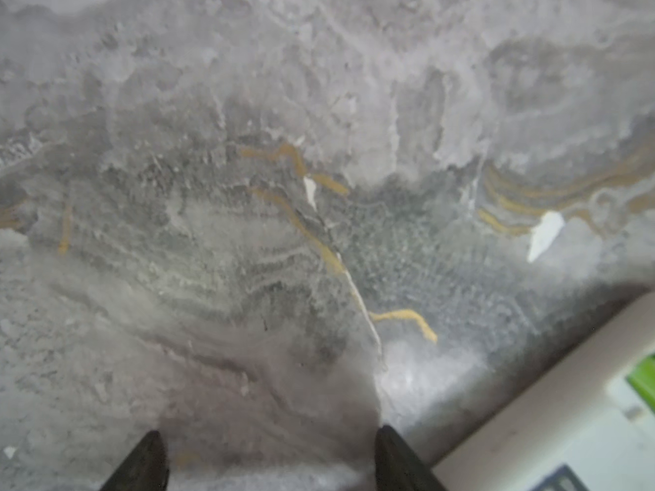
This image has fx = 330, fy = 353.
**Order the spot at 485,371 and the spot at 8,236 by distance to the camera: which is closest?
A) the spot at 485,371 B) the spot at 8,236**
B

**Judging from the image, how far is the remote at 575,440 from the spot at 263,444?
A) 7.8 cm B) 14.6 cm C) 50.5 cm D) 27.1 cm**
A

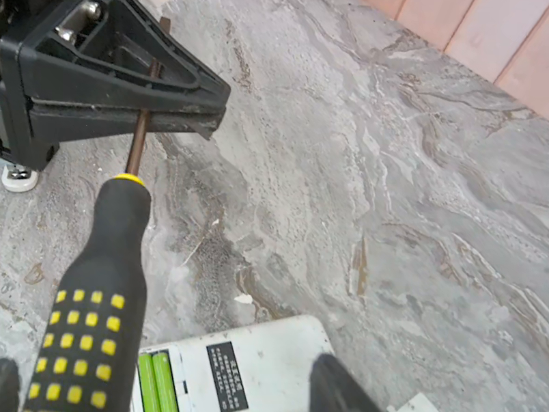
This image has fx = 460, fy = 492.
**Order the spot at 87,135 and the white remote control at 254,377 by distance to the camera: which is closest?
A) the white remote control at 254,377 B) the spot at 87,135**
B

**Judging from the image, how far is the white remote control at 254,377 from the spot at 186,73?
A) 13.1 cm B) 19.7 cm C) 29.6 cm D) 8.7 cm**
B

